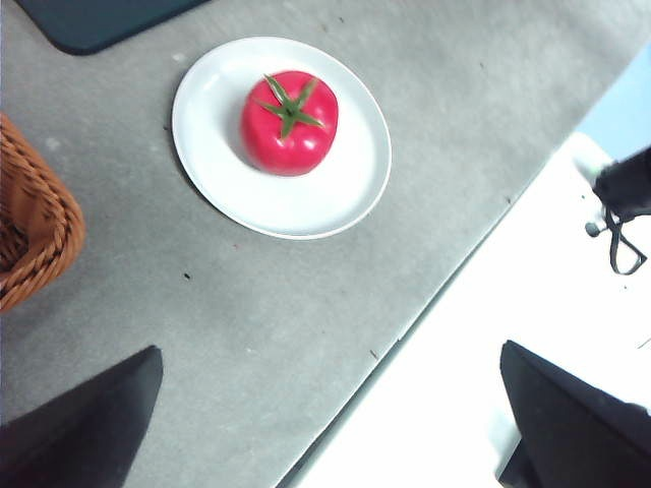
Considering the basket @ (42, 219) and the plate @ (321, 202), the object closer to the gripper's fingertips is the basket.
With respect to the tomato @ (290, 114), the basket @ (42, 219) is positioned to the left in the frame.
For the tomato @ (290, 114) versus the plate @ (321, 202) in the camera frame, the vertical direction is up.
